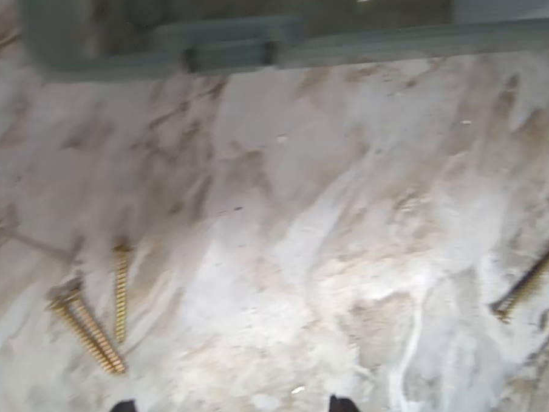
Q: If I'm looking through this camera, how far away is the darker screw located at (x=526, y=283)? Round it. Answer in a sentence.
A: I'd estimate 0.19 meters.
Q: Camera distance of the surface at (x=192, y=301)? Round it. Tell me briefly.
A: Maybe 0.17 meters.
Q: Distance of the darker screw located at (x=526, y=283) relative to the surface at (x=218, y=293)? Round it. Tell me briefly.
A: Straight line: 0.13 meters.
Q: Distance of the surface at (x=446, y=287) relative to the surface at (x=504, y=72)? Round it. Tell me briefly.
A: About 0.09 meters.
Q: Measure the straight-line distance from the surface at (x=55, y=293) to the surface at (x=192, y=301). Round it. Answer in a sentence.
A: The distance is about 0.05 meters.
Q: What's the distance between the surface at (x=215, y=332) and the surface at (x=518, y=81)? Round it. Tell me briefly.
A: Somewhere around 0.16 meters.
Q: From the camera, how far is the surface at (x=55, y=293)? Round it. Tell me briefly.
A: About 0.16 meters.
